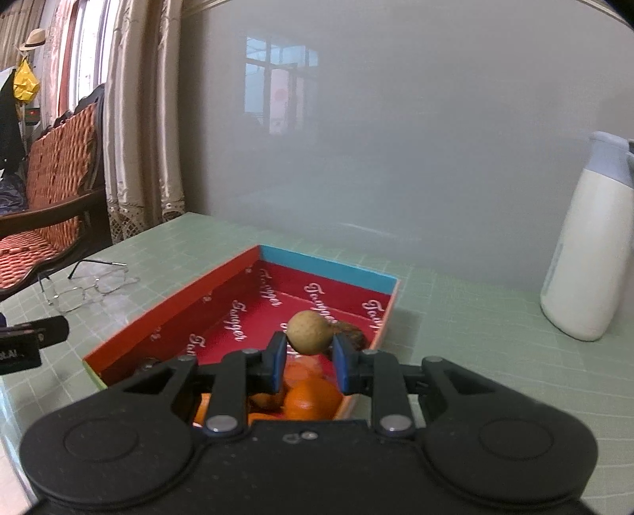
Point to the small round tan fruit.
(309, 332)
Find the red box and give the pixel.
(222, 285)
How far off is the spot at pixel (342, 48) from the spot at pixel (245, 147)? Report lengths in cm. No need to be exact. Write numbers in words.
twenty-nine centimetres
